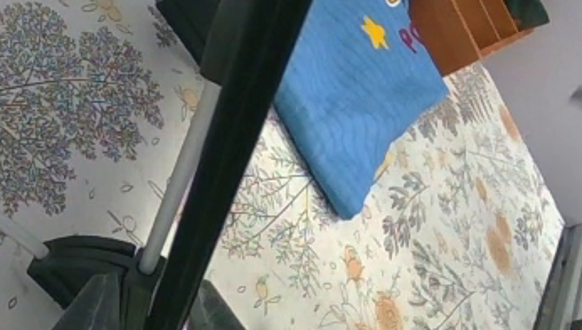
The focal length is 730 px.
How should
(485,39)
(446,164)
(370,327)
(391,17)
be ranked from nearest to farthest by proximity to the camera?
1. (370,327)
2. (391,17)
3. (446,164)
4. (485,39)

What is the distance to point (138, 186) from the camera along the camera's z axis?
28.3 centimetres

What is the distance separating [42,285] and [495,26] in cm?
59.7

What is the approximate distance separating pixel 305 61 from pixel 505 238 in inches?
11.60

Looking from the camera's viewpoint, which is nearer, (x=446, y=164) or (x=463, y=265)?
(x=463, y=265)

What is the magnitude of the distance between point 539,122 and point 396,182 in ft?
1.405

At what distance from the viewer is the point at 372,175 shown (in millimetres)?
437

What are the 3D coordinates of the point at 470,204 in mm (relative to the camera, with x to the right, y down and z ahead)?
(136, 31, 592)

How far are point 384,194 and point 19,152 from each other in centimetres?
27.5

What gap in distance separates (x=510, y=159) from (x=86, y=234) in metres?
0.563

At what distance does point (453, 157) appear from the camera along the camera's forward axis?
0.603m

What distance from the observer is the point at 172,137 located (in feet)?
1.026

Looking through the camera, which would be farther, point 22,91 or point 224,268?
point 224,268

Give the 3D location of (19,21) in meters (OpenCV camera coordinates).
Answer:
(-0.103, -0.055, 0.263)

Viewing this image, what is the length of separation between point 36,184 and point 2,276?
39 millimetres

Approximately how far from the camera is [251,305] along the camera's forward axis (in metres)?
0.313

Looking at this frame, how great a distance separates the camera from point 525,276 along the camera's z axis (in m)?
0.636

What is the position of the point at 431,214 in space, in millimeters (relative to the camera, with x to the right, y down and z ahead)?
(94, 35, 520)

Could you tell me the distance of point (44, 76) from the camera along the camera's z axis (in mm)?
263

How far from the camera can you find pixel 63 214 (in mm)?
244

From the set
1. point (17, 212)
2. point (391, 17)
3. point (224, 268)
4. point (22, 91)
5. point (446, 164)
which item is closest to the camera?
point (17, 212)

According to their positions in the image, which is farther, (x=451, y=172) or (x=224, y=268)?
(x=451, y=172)

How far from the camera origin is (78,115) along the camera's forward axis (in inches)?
10.63
